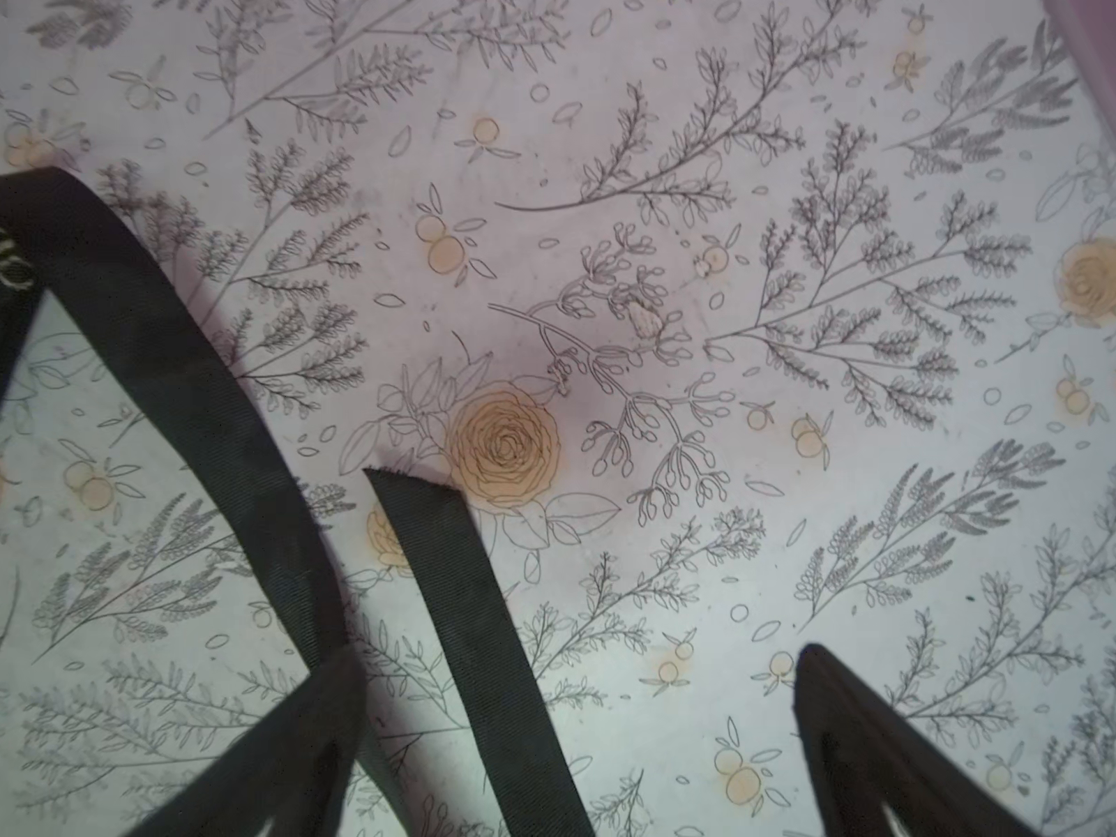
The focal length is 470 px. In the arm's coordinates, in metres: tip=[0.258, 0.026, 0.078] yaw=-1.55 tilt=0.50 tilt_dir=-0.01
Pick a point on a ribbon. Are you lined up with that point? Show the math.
Ribbon: at (157, 378)
Where the gripper would land: (572, 570)
Gap right in the picture ≈ -0.137 m
Gap up in the picture ≈ 0.063 m
Picture right, in the arm's axes = (cos(yaw), sin(yaw)) = (cos(-1.55), sin(-1.55)) = (0.021, -1.000)
Picture up, in the arm's axes = (-sin(yaw), cos(yaw)) = (1.000, 0.021)
Move = gap right * picture right + gap up * picture up = -0.137 * (0.021, -1.000) + 0.063 * (1.000, 0.021) = (0.060, 0.138) m
Target = tip + move = (0.258, 0.026) + (0.060, 0.138) = (0.318, 0.164) m
Distance to move = sqrt(0.060^2 + 0.138^2) = 0.150 m
Lined up (within 0.02 m)? 0.150 >= 0.02, so no
